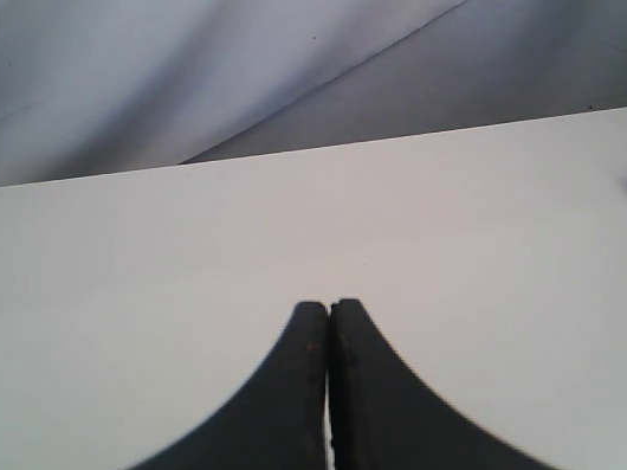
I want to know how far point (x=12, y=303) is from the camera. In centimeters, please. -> 47.9 cm
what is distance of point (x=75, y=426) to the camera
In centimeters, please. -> 36.7 cm
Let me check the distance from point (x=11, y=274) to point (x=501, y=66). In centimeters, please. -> 82.8 cm
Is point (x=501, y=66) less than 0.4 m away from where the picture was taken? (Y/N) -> N
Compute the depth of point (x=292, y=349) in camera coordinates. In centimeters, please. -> 9.5 cm
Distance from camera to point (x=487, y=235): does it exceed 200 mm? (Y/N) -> Y
